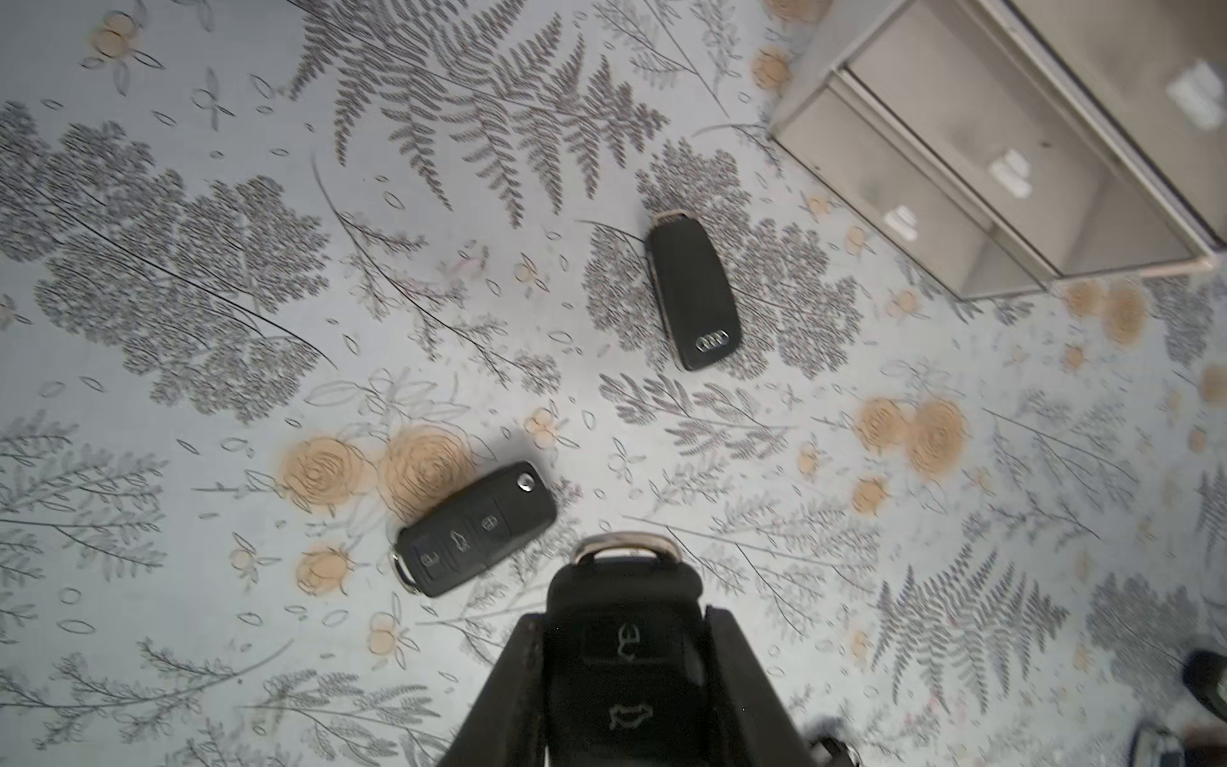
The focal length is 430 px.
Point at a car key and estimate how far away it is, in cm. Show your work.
Location: (505, 509)
Edge pixels: (398, 576), (545, 485)
Size in the image = sqrt((545 - 398)**2 + (576 - 485)**2) = 173 px
Physical size ~ 7.1 cm
Distance from the camera = focal length * physical size / size in the image = 430 * 7.1 / 173 = 17.6 cm
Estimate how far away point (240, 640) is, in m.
0.177
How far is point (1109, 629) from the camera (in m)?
0.301
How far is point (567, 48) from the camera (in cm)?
19.8
